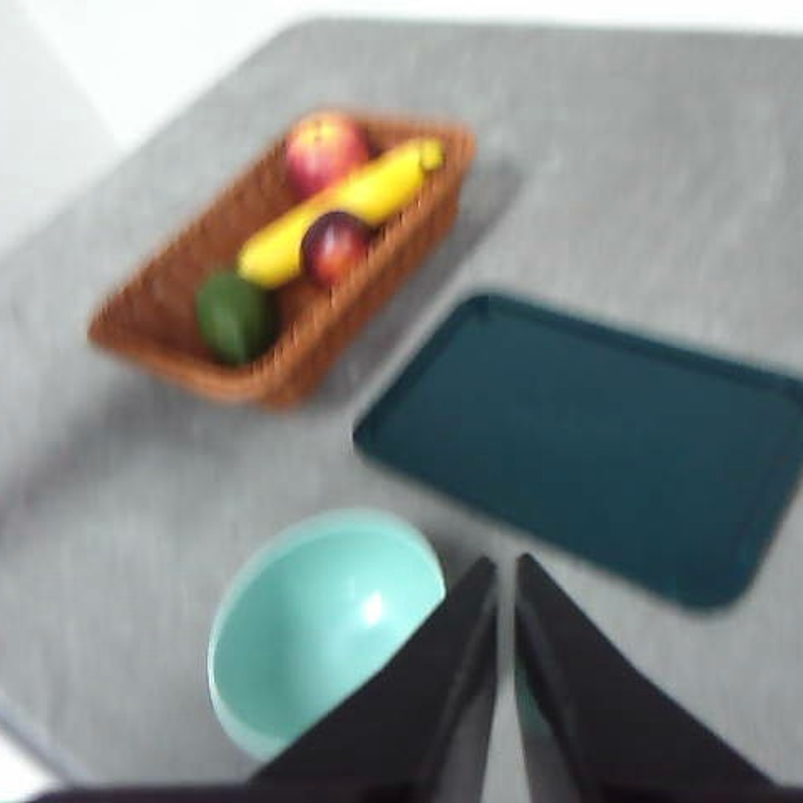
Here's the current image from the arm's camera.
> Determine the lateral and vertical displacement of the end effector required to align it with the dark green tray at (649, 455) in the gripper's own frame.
right 8.6 cm and down 11.8 cm
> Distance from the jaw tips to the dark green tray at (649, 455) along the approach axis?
approx. 29.4 cm
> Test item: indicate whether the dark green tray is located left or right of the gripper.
right
